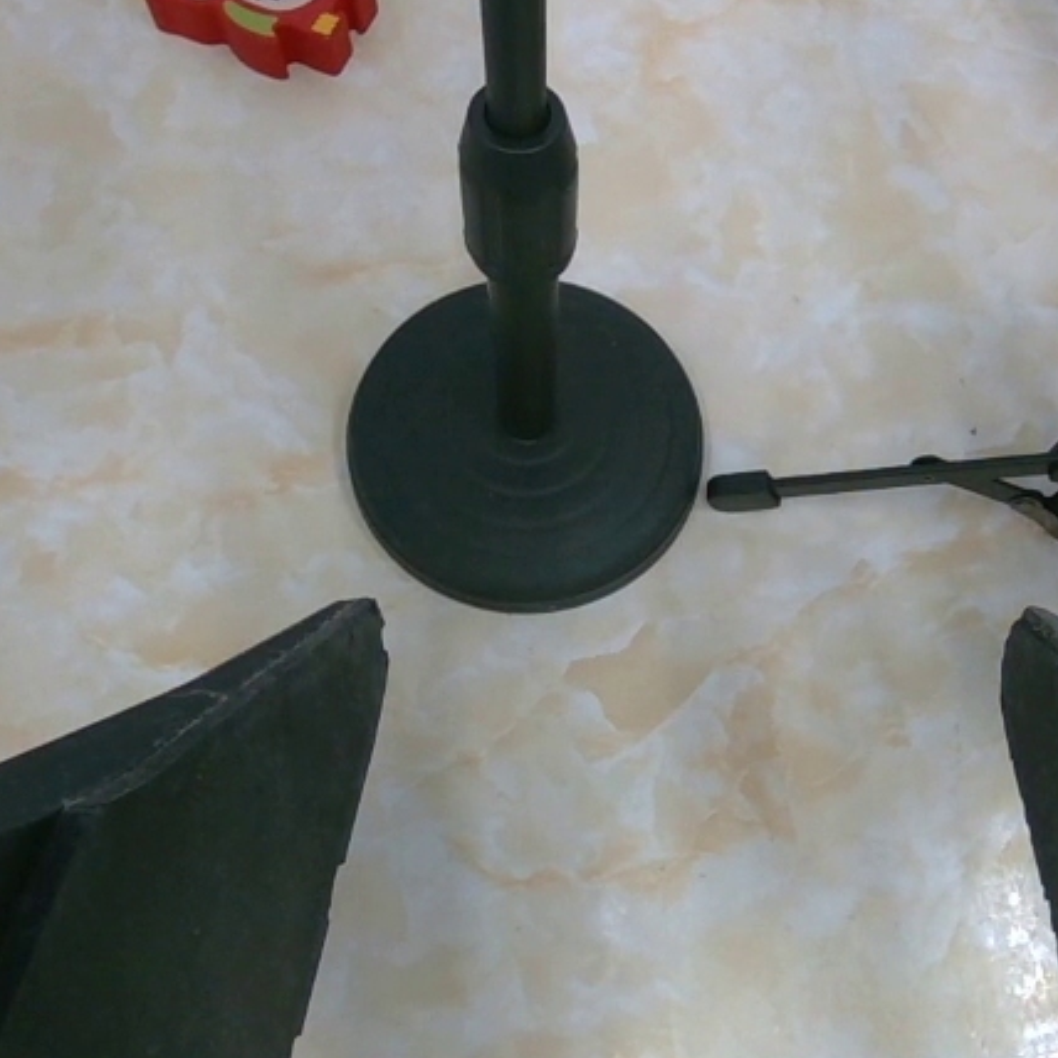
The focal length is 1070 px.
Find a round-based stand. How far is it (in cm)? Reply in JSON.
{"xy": [522, 522], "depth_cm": 31.6}
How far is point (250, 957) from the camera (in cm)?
10.5
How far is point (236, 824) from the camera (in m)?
0.10
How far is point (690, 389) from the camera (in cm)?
34.5
